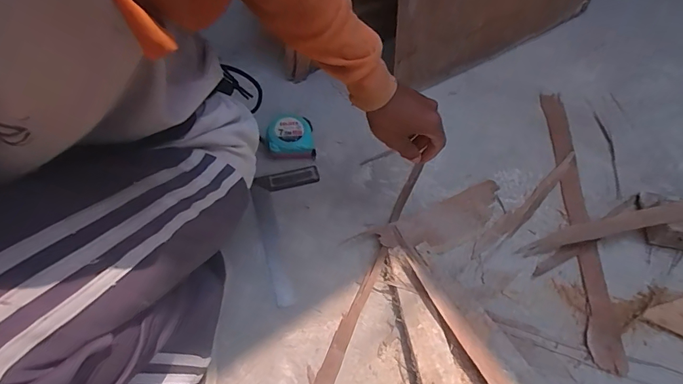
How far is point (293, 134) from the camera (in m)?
0.695
